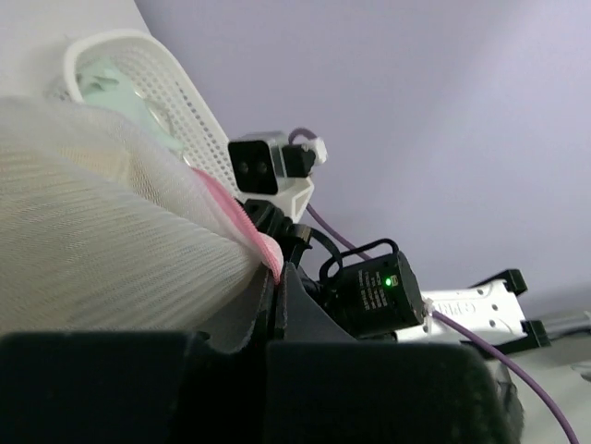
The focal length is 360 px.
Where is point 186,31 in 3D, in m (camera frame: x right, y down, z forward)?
(-0.209, -0.372, 0.694)

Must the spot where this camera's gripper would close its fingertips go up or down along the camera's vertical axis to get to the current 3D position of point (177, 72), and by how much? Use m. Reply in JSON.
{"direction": "up", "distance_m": 0.251}

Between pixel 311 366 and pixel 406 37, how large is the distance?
2.231ft

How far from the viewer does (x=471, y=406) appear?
3.0 cm

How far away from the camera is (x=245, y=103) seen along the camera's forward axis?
2.342 ft

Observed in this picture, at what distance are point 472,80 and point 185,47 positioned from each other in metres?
0.533

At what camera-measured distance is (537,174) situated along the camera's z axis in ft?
2.060

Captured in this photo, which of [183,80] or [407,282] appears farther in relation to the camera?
[183,80]

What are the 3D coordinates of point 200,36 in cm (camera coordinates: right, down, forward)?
(-17.9, -36.1, 69.0)

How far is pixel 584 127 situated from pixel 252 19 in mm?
594

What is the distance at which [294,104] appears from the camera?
2.262 ft

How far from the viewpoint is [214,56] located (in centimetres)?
69.7

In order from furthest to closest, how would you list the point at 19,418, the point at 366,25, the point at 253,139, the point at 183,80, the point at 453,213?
1. the point at 453,213
2. the point at 366,25
3. the point at 183,80
4. the point at 253,139
5. the point at 19,418

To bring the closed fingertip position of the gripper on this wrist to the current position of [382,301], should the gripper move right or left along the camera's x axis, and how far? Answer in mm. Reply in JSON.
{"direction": "right", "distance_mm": 68}

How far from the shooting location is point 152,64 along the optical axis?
1.756ft

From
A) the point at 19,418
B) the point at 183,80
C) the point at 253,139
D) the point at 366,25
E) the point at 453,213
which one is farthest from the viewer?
the point at 453,213

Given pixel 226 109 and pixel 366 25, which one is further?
pixel 226 109

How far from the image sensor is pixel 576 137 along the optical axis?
0.592 m

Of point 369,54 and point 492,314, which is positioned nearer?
point 492,314

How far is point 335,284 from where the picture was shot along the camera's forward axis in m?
0.274

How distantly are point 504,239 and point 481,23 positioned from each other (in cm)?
38.0

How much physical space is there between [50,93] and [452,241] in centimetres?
69.0

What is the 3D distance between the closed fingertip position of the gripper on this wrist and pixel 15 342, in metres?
0.118

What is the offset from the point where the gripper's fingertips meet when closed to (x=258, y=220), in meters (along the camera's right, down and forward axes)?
(-0.015, -0.020, 0.066)

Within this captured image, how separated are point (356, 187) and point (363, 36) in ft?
0.880

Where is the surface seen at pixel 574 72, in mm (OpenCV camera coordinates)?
(435, -235, 555)

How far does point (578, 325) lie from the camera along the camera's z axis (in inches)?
27.42
